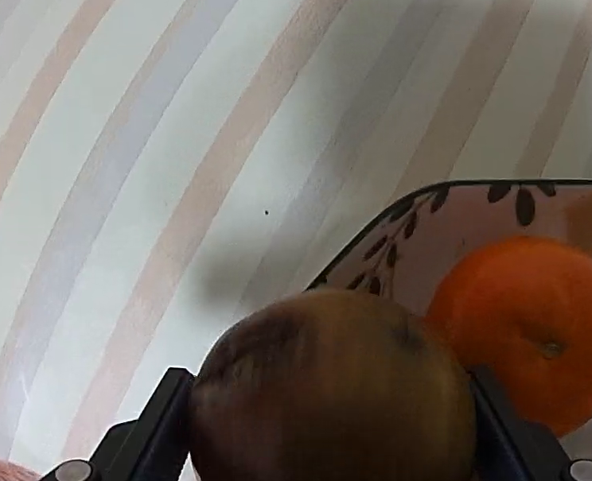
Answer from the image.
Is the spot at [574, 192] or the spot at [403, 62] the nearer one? The spot at [574, 192]
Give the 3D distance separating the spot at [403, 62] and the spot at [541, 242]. 8.5 cm
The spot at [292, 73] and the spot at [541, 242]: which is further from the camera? The spot at [292, 73]
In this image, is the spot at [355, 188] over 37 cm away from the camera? No
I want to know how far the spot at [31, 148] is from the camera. 16.6 cm
